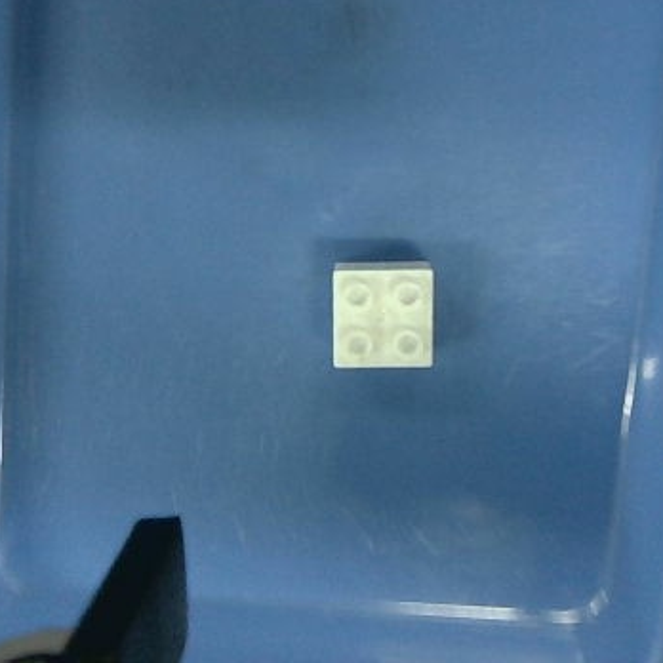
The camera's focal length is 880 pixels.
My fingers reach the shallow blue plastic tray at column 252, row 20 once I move 0.059 m left, 0.104 m up and 0.144 m forward.
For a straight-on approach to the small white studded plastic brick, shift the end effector 0.016 m left and 0.014 m up.
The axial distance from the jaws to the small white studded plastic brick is 0.125 m.
